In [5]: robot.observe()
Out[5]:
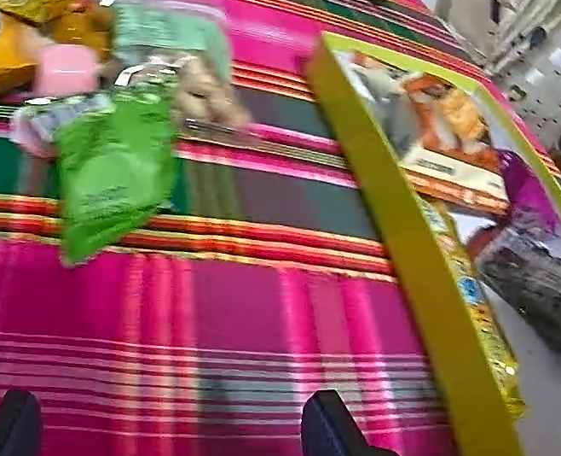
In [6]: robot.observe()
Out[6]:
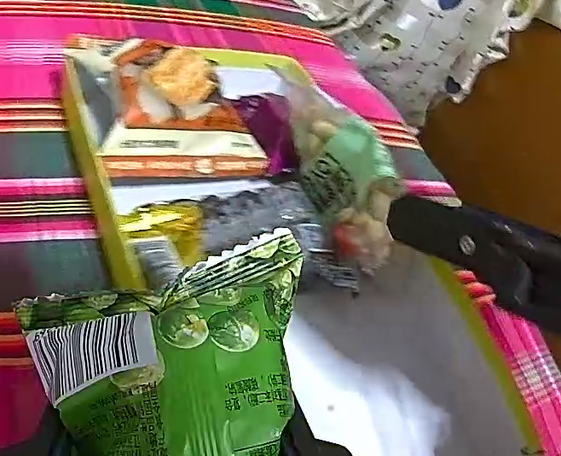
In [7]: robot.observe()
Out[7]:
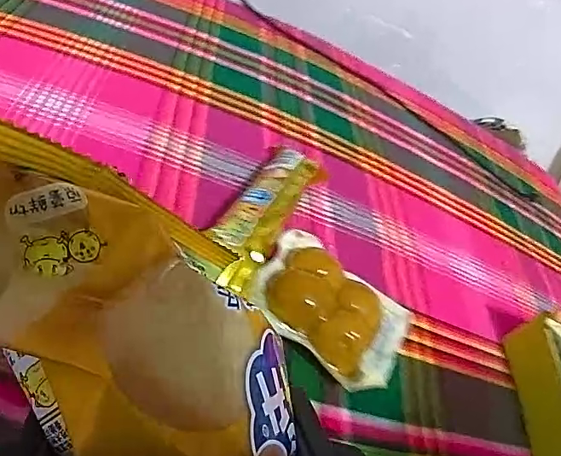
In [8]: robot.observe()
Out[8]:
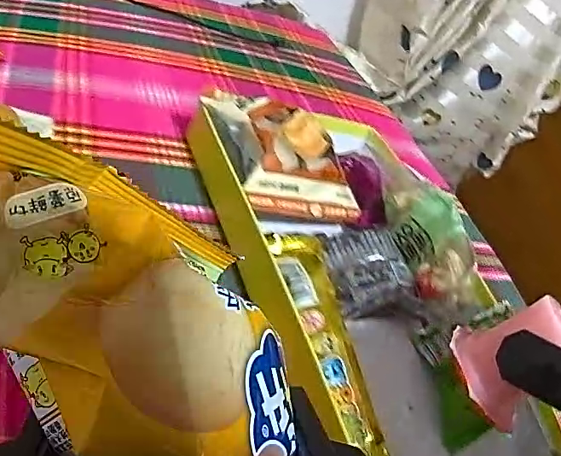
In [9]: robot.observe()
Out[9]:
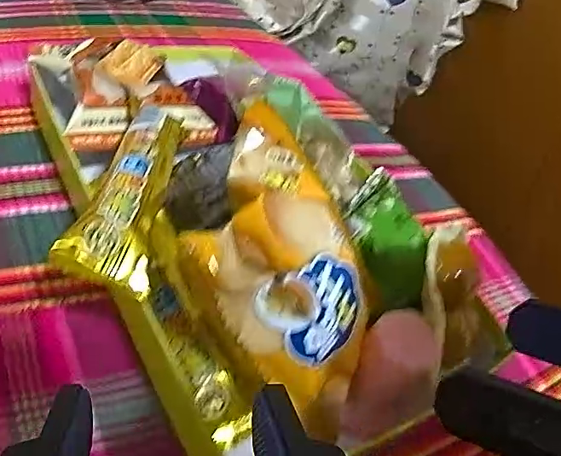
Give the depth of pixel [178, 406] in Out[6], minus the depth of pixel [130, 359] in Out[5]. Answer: -7.8 cm.
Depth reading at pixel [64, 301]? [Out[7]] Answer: Approximately 6.8 cm.
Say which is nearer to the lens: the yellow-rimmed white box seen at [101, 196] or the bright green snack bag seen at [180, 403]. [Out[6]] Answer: The bright green snack bag.
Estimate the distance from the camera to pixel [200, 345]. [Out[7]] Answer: Approximately 7.6 cm.
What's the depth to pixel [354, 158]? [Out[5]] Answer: Approximately 28.4 cm.
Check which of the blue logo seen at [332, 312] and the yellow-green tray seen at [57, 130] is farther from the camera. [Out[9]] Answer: The yellow-green tray.
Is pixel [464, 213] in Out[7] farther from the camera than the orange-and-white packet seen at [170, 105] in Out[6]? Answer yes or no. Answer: Yes.
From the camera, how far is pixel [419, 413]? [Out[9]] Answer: Approximately 19.5 cm.
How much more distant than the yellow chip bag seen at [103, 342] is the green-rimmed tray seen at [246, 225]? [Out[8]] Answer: Approximately 19.8 cm.
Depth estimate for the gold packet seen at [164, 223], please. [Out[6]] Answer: Approximately 20.6 cm.
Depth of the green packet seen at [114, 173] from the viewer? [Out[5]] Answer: Approximately 17.9 cm.
